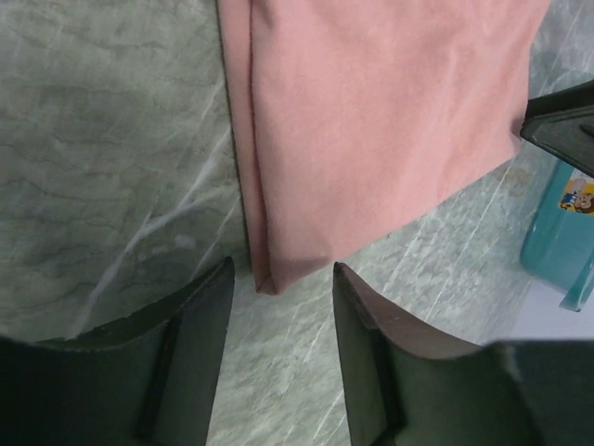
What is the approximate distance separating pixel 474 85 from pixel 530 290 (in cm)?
63.2

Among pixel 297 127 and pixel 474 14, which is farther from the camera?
pixel 474 14

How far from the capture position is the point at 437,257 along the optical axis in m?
0.311

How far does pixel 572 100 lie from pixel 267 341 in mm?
289

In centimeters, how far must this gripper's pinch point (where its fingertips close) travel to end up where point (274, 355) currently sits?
7.0

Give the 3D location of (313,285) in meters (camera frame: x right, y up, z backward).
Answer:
(0.010, -0.033, -0.199)

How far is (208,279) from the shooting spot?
11.8cm

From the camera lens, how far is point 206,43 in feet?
0.384

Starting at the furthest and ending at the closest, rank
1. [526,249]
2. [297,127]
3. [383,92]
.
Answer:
[526,249], [383,92], [297,127]

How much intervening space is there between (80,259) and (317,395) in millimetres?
185

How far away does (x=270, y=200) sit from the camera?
139 mm

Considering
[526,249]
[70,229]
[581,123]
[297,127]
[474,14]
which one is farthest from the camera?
[526,249]

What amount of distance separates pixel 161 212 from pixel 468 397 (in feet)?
0.362

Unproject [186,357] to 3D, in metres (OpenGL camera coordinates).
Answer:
(-0.027, -0.032, -0.088)

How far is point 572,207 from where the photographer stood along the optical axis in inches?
18.89

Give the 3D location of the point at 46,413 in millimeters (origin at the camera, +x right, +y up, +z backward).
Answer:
(-31, -24, -45)

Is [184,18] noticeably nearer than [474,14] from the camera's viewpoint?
Yes

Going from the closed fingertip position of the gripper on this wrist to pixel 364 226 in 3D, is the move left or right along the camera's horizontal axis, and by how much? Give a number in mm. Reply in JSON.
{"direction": "right", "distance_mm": 38}

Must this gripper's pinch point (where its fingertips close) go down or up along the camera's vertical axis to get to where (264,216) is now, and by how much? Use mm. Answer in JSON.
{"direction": "up", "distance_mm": 21}

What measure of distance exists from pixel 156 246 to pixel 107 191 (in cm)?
2.6

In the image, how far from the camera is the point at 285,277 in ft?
0.496

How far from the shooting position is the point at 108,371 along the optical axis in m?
0.053

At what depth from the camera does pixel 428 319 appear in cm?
34.3

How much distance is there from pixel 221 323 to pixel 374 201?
0.089 metres

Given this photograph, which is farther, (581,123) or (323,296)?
(581,123)

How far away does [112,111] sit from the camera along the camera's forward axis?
105mm

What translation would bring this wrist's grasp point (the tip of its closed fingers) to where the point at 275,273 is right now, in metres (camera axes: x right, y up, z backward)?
(-0.003, -0.002, -0.001)
